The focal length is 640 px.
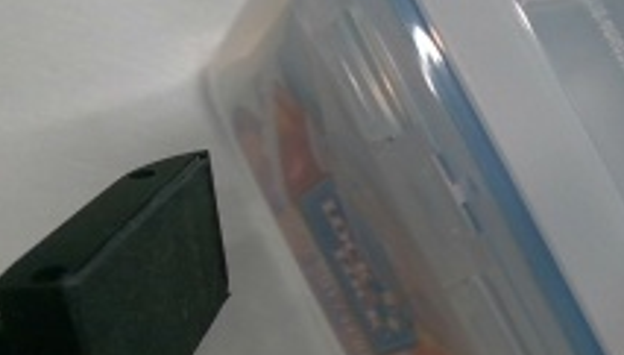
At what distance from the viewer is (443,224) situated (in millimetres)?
97

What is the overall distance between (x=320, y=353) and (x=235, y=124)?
0.054 metres

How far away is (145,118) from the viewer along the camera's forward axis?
0.144 metres

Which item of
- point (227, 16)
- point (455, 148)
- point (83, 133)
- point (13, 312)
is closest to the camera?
point (13, 312)

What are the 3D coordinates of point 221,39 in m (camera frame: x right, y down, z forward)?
(-0.021, -0.033, 0.161)

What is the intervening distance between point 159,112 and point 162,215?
59 millimetres

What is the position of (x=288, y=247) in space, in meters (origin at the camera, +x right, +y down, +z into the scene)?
(-0.005, 0.016, 0.145)

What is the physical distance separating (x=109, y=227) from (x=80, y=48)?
0.074 metres

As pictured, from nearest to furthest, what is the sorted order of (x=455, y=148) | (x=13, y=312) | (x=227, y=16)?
(x=13, y=312), (x=455, y=148), (x=227, y=16)

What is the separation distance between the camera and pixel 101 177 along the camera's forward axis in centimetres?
13.4

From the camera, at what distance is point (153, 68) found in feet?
0.491

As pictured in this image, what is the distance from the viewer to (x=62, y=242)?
0.079 meters

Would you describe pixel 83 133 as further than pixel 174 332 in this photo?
Yes

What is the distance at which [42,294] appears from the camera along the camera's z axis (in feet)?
0.228

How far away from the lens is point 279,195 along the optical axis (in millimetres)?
141

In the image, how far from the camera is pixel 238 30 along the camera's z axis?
16.3 cm

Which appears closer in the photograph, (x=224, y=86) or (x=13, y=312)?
(x=13, y=312)

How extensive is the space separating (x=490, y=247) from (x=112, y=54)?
94 mm

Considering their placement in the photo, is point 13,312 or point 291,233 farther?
point 291,233

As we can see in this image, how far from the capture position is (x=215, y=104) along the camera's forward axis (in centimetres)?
15.3

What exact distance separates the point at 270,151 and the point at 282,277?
0.093 ft

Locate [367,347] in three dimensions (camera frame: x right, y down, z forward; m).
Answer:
(0.012, 0.036, 0.134)
